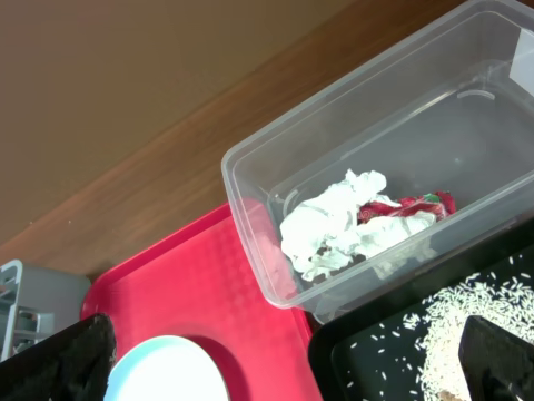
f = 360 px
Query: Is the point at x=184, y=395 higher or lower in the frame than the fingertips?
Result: lower
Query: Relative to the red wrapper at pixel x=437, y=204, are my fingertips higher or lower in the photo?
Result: lower
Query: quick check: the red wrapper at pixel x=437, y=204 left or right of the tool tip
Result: right
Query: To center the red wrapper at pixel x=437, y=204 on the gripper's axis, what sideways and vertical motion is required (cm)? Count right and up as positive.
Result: 14.2, -7.6
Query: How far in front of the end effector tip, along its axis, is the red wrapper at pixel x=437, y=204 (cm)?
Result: 24.1
